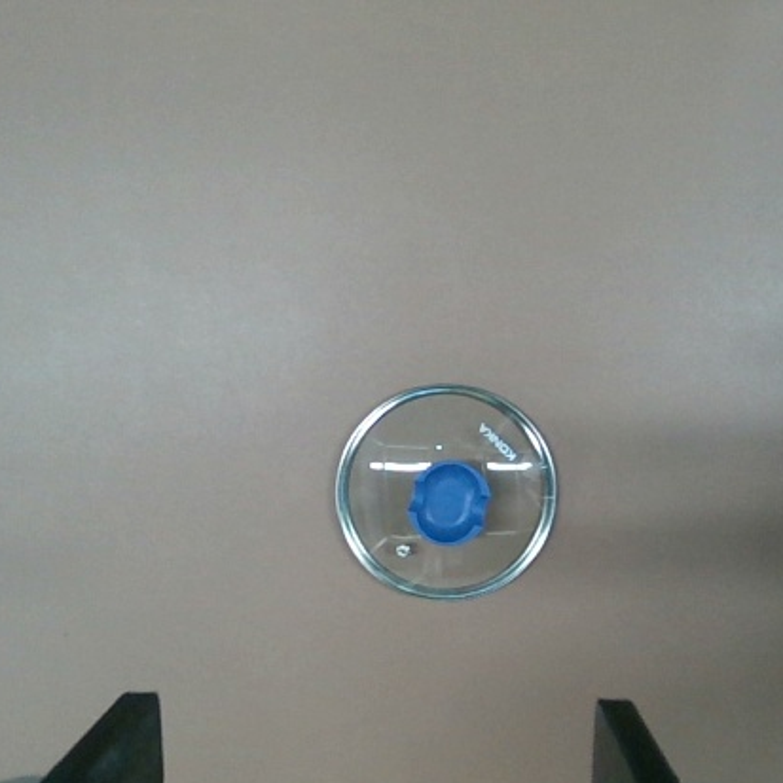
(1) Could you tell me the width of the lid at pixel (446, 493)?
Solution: roughly 0.173 meters
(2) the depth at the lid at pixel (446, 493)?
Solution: I'd estimate 0.535 meters.
